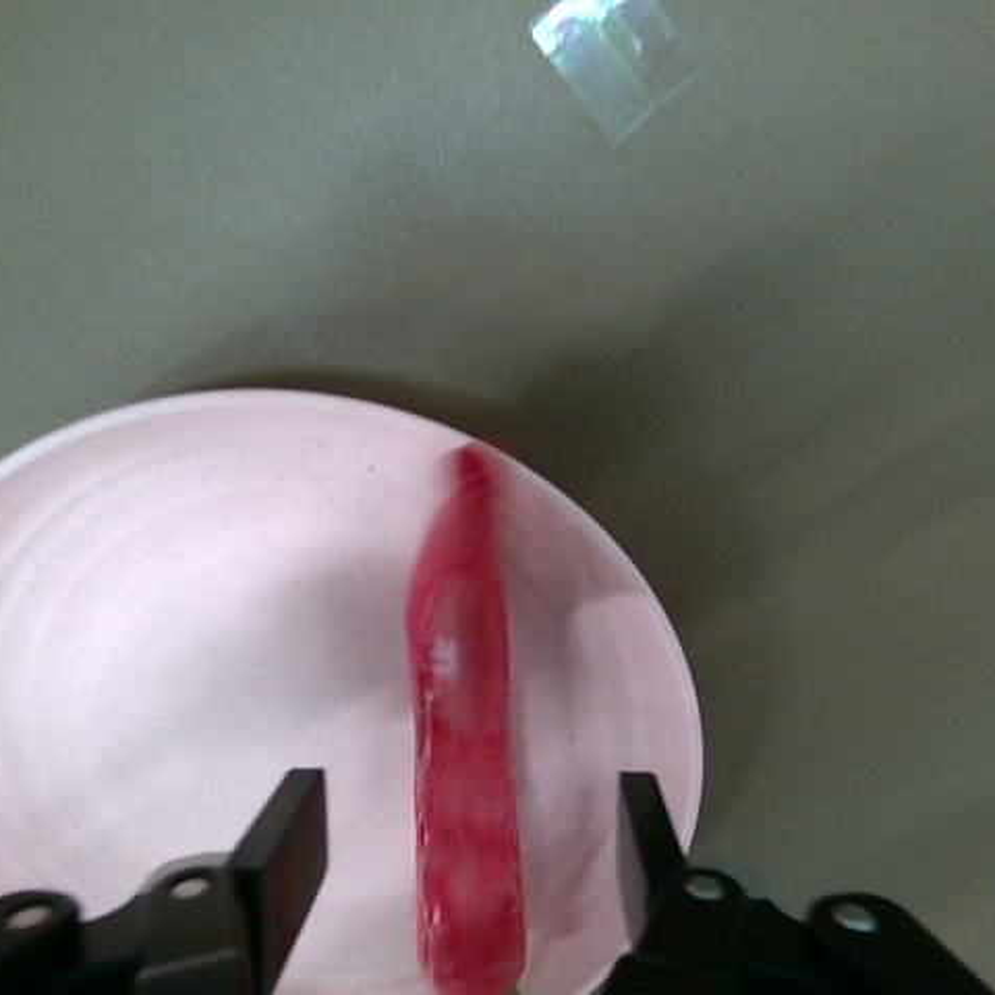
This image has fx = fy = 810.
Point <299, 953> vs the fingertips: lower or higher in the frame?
lower
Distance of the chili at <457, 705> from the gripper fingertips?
2.4 cm
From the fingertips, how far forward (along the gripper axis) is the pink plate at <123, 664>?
3.4 cm
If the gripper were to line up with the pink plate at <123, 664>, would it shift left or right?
left
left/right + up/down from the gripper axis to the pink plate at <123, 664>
8.8 cm left and 2.0 cm up
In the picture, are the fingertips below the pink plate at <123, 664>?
yes
